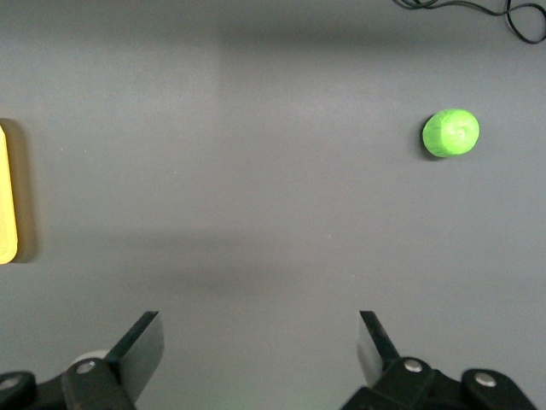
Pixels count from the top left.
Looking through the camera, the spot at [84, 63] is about 21.6 inches away.
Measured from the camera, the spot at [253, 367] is 25.3 inches away.
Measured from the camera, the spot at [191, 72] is 21.4 inches away.
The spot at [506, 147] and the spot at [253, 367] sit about 23.8 inches from each other.
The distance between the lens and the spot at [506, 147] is 21.5 inches.
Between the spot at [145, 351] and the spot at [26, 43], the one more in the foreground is the spot at [145, 351].
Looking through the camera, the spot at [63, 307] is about 25.0 inches away.
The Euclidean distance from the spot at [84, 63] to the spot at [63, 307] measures 17.8 inches.
